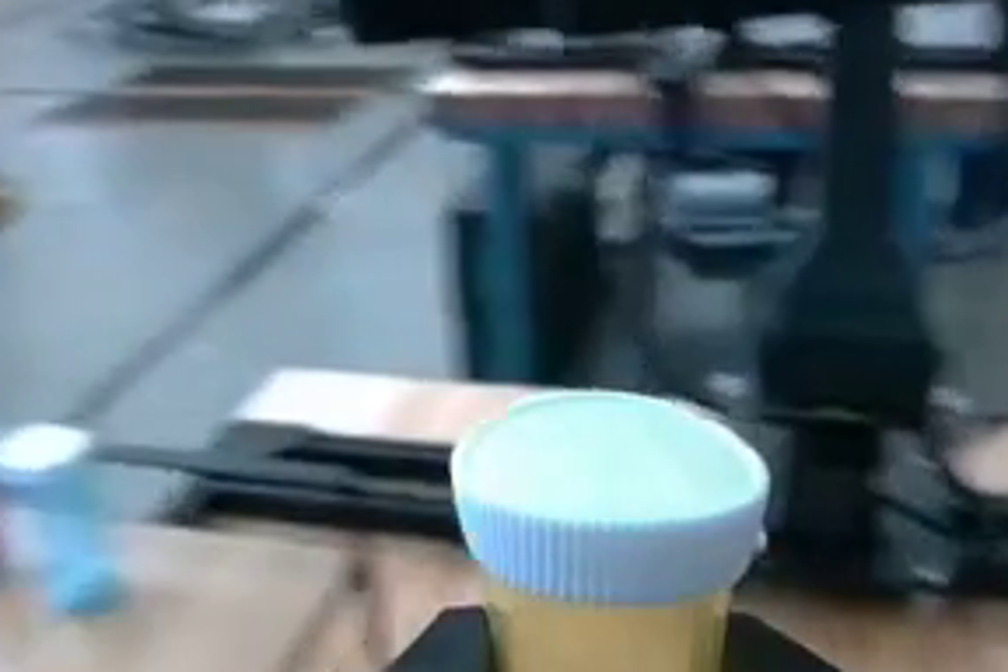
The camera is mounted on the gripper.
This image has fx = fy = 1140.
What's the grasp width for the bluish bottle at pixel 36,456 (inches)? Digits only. 1.2
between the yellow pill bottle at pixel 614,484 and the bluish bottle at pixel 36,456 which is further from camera bluish bottle
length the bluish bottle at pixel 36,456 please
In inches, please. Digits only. 2.6
